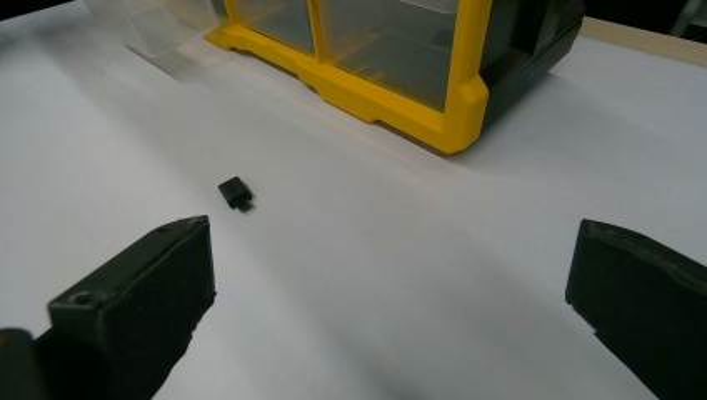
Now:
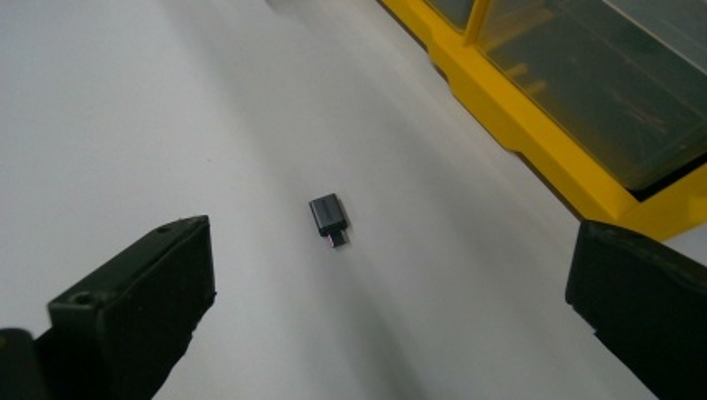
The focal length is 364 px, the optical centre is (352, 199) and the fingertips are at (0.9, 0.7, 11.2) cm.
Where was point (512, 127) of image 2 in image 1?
[367, 103]
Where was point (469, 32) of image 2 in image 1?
[319, 52]
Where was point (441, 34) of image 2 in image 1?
[301, 60]
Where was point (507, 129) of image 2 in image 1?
[364, 106]
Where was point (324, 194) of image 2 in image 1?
[229, 178]
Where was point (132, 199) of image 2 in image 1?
[71, 223]
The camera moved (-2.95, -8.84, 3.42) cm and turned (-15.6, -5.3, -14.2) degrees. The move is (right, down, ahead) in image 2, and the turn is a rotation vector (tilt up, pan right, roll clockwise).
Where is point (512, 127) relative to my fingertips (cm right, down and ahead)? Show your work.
Same point in image 1: (367, 103)
Lens distortion: small
With the camera's turn undone = (367, 103) rotated by (15.6, 5.3, 14.2) degrees = (444, -3)
Parallax in y = -3 - 127 = -130 px
Pixels from centre = -3 - 199 = -202 px
Depth = (focal length * move down - pixels from centre * move ahead) / parallax = (364 * (-8.84) - (-202) * 3.42) / (-130) = (-3217.76 - (-690.84)) / (-130) = -2526.92 / (-130) = 19.4 cm
Right of the camera = (x - centre x) * depth / focal length = (512 - 352) * 19.4 / 364 = 8.5 cm
Down from the camera = (y - centre y) * depth / focal length = (127 - 199) * 19.4 / 364 = -3.8 cm
Offset = (right, down, depth) - fingertips = (8.5, -3.8, 19.4) - (0.9, 0.7, 11.2) = (7.6, -4.5, 8.2) cm
Between the fingers? no
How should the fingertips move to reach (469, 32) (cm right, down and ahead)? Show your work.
Same point in image 1: (319, 52)
Lens distortion: small
With the camera's turn undone = (319, 52) rotated by (15.6, 5.3, 14.2) degrees = (407, -80)
Parallax in y = -80 - 32 = -112 px
Pixels from centre = -80 - 199 = -279 px
Depth = (focal length * move down - pixels from centre * move ahead) / parallax = (364 * (-8.84) - (-279) * 3.42) / (-112) = (-3217.76 - (-954.18)) / (-112) = -2263.58 / (-112) = 20.2 cm
Right of the camera = (x - centre x) * depth / focal length = (469 - 352) * 20.2 / 364 = 6.5 cm
Down from the camera = (y - centre y) * depth / focal length = (32 - 199) * 20.2 / 364 = -9.3 cm
Offset = (right, down, depth) - fingertips = (6.5, -9.3, 20.2) - (0.9, 0.7, 11.2) = (5.6, -10.0, 9.0) cm
Between the fingers? no
